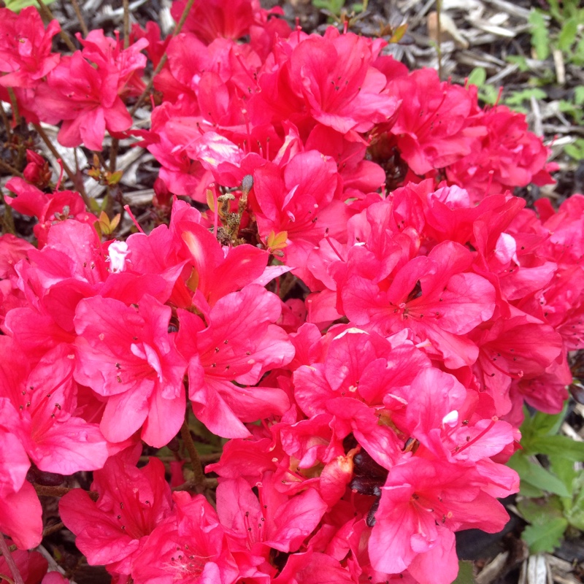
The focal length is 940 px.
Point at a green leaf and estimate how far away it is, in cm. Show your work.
Position in the image: (536, 475)
Edge pixels: (509, 459), (569, 496)
Span in pixels = √((569 − 509)² + (496 − 459)²) = 70 px
Physical span ≈ 3.2 cm
Depth = focal length × physical span ÷ span in pixels = 940 × 3.2 ÷ 70 = 43.0 cm
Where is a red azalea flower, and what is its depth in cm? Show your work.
Position in the image: (131, 366)
Edge pixels: (104, 298), (161, 445)
Span in pixels = √((161 − 104)² + (445 − 298)²) = 158 px
Physical span ≈ 5.2 cm
Depth = focal length × physical span ÷ span in pixels = 940 × 5.2 ÷ 158 = 30.9 cm
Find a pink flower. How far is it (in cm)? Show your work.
Position in the image: (235, 360)
Edge pixels: (226, 436), (245, 287)
Span in pixels = √((245 − 226)² + (436 − 287)²) = 150 px
Physical span ≈ 5.1 cm
Depth = focal length × physical span ÷ span in pixels = 940 × 5.1 ÷ 150 = 32.0 cm
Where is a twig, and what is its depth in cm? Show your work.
Position in the image: (64, 164)
Edge pixels: (35, 123), (88, 206)
Span in pixels = √((88 − 35)² + (206 − 123)²) = 98 px
Physical span ≈ 4.7 cm
Depth = focal length × physical span ÷ span in pixels = 940 × 4.7 ÷ 98 = 45.1 cm
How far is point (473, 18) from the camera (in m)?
0.66
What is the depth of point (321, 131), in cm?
37.9
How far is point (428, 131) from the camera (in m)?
0.42
